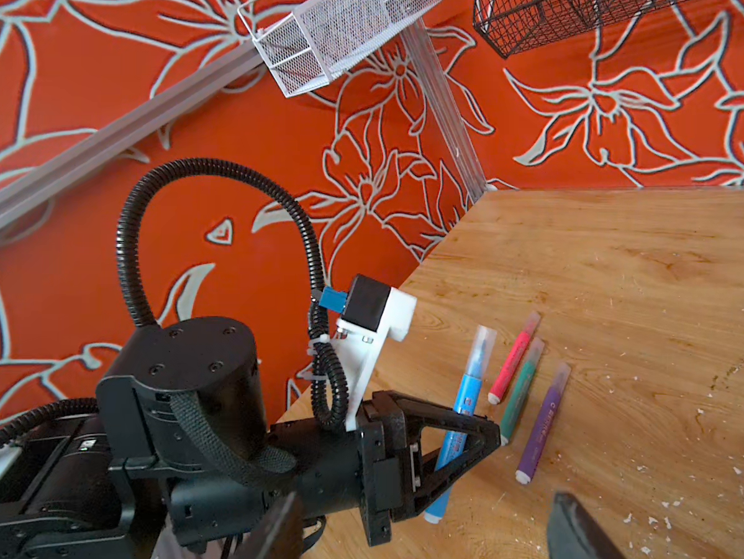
[request] If a left-to-right scan line sweeps across the photo, does it pass the gripper after or before the translucent pen cap at x=482, y=344?
[reply] before
[request] After spinning the image a full circle, would the green pen at x=523, y=380 lie right or left of centre?
[reply] right
[request] For a grab at the centre of this view, which way should the robot correct to get the green pen at x=523, y=380, left or right?
[reply] right
[request] If the robot collected items in top-down order as shown in the photo, which of the translucent pen cap at x=482, y=344 or the purple pen at x=528, y=466 would be collected later?
[reply] the purple pen
